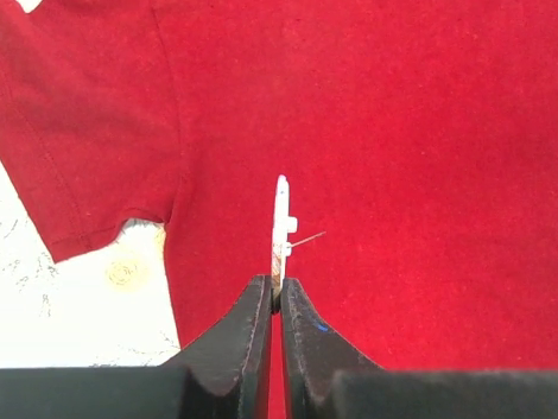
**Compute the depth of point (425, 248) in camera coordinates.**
31.1 cm.

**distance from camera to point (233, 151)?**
32.3 cm.

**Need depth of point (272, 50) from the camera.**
33.0 cm.

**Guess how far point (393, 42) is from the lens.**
32.7 cm.

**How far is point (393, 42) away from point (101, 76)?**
20.5 cm.

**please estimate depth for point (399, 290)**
31.0 cm.

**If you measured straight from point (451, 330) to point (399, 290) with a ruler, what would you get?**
4.4 cm.

